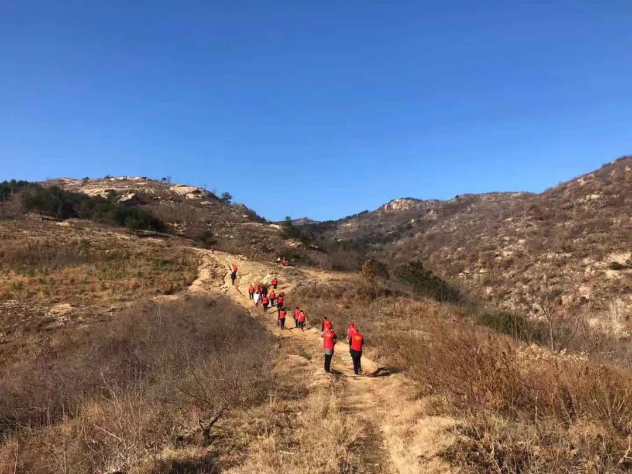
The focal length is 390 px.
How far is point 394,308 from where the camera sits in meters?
22.7

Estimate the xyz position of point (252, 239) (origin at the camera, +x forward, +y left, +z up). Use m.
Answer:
(63.94, 10.43, -0.34)

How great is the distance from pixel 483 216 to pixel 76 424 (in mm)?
71409

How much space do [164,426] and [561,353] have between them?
7.36 meters

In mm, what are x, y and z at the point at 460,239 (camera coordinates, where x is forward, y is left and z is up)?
(56875, -21075, -299)

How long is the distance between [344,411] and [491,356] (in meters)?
3.42

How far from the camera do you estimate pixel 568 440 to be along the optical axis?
15.5 ft

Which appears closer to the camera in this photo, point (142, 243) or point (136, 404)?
point (136, 404)

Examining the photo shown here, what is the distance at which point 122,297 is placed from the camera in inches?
1059

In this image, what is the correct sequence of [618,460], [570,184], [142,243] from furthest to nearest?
[570,184] > [142,243] > [618,460]

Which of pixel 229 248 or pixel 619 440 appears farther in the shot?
pixel 229 248

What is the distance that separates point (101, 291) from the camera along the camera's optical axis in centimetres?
2814

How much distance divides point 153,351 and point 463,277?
37.0 meters

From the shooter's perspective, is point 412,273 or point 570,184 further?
point 570,184

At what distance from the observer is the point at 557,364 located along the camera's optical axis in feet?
19.5

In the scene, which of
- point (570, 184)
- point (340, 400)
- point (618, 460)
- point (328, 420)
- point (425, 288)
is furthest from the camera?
point (570, 184)

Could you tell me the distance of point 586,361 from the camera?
6.02m

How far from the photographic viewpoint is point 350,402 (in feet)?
28.8

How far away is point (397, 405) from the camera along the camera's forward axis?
811 cm

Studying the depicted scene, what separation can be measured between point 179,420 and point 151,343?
7.72 m

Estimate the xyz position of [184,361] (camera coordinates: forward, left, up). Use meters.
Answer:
(11.61, 3.92, -3.71)

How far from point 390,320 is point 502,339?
11.1 meters

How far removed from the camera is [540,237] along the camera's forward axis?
141ft
